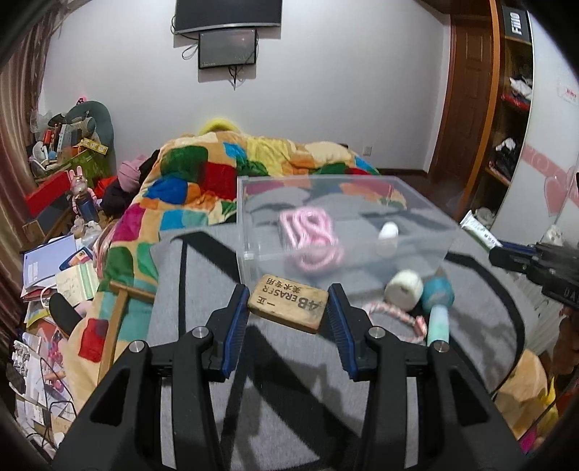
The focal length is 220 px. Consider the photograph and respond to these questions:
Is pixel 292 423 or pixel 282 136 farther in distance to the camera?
pixel 282 136

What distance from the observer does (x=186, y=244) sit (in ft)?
0.930

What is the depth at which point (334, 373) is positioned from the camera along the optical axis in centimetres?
15.6

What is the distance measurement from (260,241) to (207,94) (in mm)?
1503

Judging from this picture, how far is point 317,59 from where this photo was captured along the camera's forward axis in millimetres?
1277

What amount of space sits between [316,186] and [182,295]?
0.739 ft

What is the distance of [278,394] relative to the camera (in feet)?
0.460

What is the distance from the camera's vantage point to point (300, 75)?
134.2 cm

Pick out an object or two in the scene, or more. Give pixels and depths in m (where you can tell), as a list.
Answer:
- pink striped rope [308, 232]
- clear plastic box [250, 217]
- pink rope ring [403, 317]
- colourful patchwork quilt [203, 181]: 0.637 m
- white tape roll [404, 290]: 0.193 m
- small white bottle [387, 236]

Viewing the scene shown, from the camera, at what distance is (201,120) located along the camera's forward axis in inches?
54.34

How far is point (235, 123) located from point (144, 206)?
123.0cm

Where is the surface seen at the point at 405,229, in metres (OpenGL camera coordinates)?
(0.185, 0.008, -0.321)

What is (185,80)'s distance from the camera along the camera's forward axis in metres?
1.150

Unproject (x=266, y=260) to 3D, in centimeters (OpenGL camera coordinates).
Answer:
(-1.7, -2.0, -16.9)

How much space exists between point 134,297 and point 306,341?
330 mm

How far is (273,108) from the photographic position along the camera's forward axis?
4.830ft

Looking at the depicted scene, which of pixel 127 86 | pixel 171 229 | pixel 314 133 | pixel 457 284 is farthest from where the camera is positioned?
pixel 314 133

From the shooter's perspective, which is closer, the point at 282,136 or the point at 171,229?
the point at 171,229
